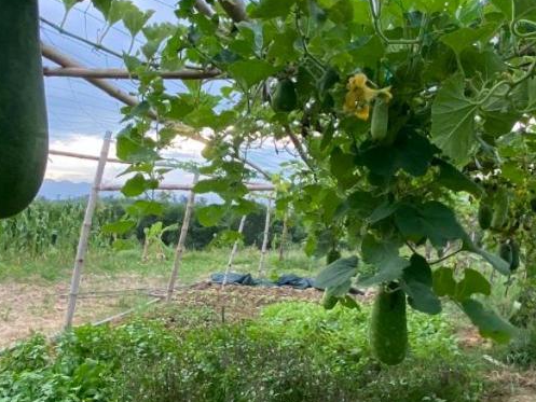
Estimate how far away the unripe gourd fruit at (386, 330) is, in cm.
143.8
